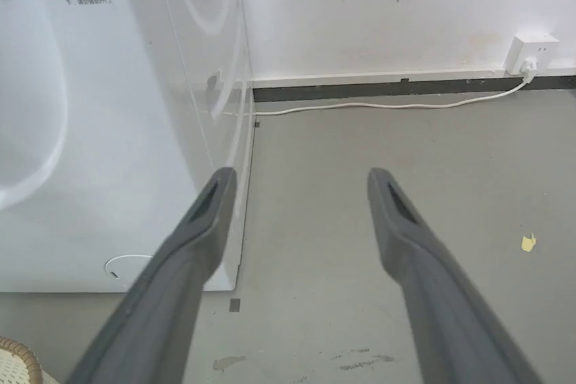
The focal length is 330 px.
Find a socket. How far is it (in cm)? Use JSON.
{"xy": [535, 45], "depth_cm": 76.7}
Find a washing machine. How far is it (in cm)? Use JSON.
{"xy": [57, 112], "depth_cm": 28.4}
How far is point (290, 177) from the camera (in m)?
0.699
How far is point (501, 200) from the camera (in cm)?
63.0
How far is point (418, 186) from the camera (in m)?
0.664
